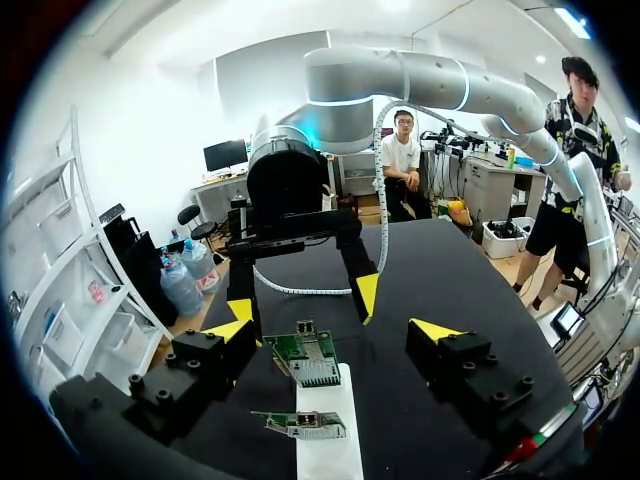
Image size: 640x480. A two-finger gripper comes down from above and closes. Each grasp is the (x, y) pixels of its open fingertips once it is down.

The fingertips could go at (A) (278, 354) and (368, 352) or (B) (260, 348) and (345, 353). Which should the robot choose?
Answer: B

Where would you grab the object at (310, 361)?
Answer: [[262, 346], [344, 341]]

